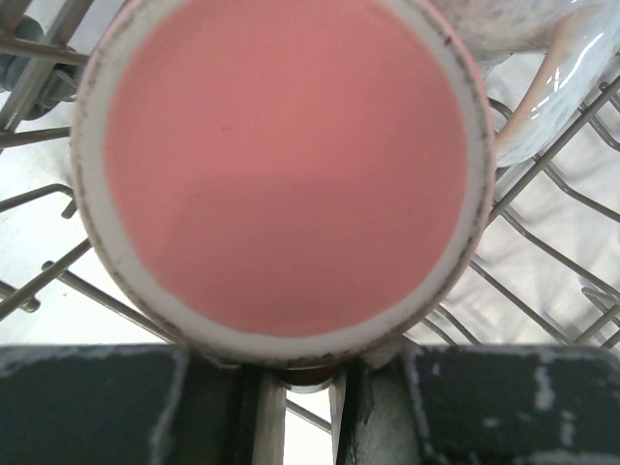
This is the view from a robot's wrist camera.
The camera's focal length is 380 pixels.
Tell me if point column 376, row 241 is nearer to the camera than 150 millimetres. True or false?
true

How far away from the viewer does point column 359, row 322 sit?
63 millimetres

Camera distance of point column 442, row 98?
65 millimetres

Tell me how far into the scene point column 109, row 160 sits, measured from the camera.
62 millimetres

What's the depth to point column 161, row 241?
62 millimetres

the depth at point column 135, row 52?
63 millimetres

